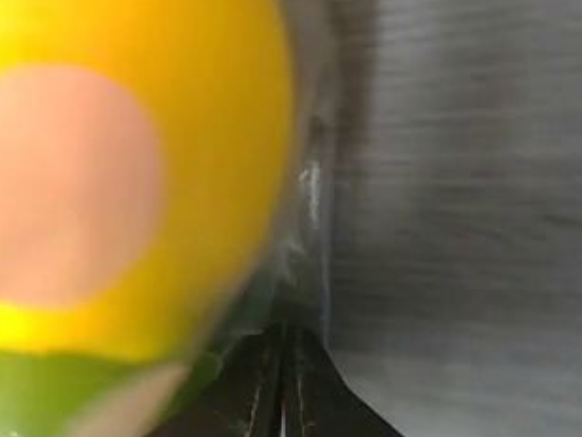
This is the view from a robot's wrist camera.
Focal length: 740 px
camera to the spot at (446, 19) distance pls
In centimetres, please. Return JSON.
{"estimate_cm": 11.2}
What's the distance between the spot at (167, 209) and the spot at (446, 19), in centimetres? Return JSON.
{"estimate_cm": 5.0}
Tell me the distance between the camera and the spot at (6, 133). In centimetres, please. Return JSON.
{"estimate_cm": 9.4}
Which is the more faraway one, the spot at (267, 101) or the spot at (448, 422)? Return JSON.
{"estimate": "spot at (448, 422)"}
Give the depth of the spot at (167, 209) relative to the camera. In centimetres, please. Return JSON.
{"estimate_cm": 10.2}
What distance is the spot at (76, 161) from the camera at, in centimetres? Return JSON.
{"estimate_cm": 9.6}
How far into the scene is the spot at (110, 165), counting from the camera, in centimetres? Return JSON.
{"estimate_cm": 9.7}
